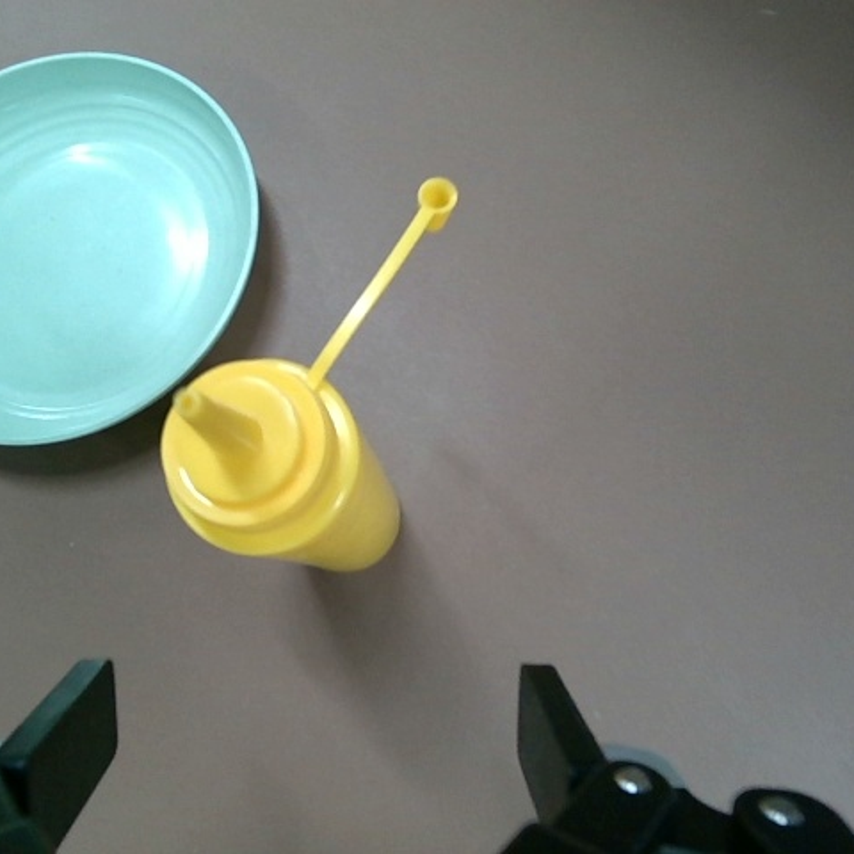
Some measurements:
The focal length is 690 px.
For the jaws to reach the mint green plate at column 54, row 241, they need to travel 0.143m left, 0.132m up and 0.193m forward.
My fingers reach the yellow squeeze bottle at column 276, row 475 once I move 0.009m left, 0.052m up and 0.011m back.
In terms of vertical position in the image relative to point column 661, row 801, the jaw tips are further up.
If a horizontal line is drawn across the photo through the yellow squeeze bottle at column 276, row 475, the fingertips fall below it.
